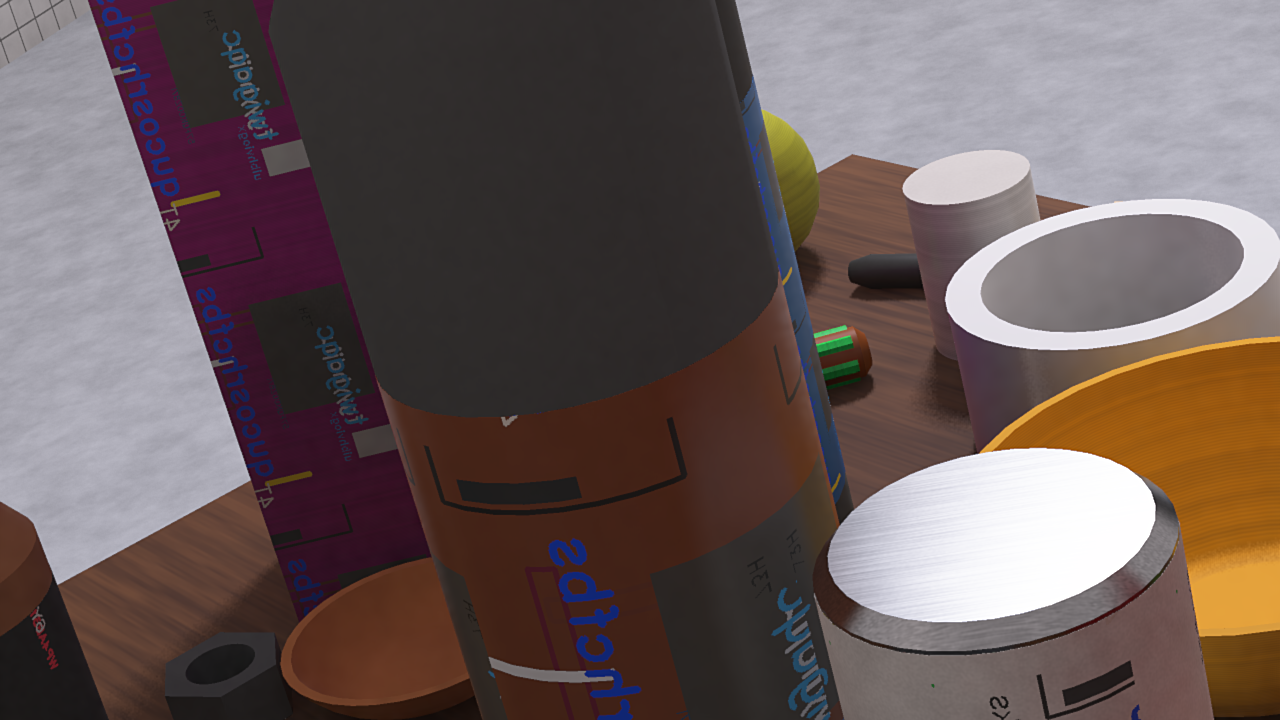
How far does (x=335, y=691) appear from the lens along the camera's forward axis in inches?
29.65

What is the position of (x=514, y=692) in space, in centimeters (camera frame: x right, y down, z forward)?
(-2.7, 7.1, 57.3)

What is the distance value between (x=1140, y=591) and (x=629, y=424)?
0.342 feet

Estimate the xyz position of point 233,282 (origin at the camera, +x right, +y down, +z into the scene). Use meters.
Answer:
(-0.114, -0.022, 0.757)

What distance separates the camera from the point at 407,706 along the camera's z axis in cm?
72.1

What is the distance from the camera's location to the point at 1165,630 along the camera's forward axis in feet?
1.72

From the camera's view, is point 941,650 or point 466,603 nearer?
point 941,650

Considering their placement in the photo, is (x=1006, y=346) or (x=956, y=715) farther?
(x=1006, y=346)

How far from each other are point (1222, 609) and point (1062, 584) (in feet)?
0.61

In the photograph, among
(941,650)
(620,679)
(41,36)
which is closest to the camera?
(941,650)

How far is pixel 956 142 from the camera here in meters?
3.36

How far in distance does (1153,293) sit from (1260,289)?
2.93 inches

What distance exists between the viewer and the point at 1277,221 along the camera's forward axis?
115.74 inches

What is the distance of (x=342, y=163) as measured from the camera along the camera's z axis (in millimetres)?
525

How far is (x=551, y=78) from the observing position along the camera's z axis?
1.654ft

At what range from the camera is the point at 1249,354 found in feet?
2.37

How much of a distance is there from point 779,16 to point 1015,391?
3.25 meters
